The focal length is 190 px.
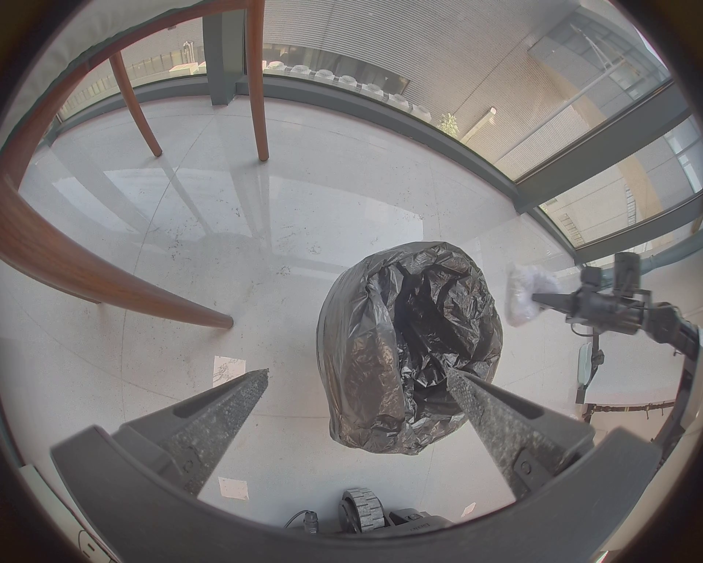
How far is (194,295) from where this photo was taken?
33.0 cm

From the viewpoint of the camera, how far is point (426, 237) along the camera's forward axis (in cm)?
58.5

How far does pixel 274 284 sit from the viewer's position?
0.40 metres

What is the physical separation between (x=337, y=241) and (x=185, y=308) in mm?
360

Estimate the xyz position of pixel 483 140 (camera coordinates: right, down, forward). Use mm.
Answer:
(612, -655, 640)

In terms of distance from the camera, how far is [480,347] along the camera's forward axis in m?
0.22

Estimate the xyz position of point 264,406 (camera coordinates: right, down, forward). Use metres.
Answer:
(-0.180, 0.258, 0.331)

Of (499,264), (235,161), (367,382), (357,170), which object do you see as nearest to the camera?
(367,382)

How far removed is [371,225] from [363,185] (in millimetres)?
143

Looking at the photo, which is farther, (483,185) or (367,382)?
(483,185)

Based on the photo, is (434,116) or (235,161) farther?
(434,116)

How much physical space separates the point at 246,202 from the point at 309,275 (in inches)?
9.60

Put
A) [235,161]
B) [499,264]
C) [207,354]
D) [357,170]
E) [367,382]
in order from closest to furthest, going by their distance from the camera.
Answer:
[367,382], [207,354], [235,161], [357,170], [499,264]

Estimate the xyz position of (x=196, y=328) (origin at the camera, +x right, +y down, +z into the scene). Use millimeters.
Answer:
(-318, 95, 319)

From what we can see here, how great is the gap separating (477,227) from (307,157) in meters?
0.72

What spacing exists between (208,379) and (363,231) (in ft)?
1.67

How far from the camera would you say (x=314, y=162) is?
0.51 meters

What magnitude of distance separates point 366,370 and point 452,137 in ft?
3.28

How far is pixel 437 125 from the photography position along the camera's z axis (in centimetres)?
62.8

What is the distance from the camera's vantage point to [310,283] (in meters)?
0.42

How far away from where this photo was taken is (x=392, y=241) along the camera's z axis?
0.53 metres

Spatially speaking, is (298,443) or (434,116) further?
(434,116)

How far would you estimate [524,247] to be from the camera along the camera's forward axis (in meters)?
0.84
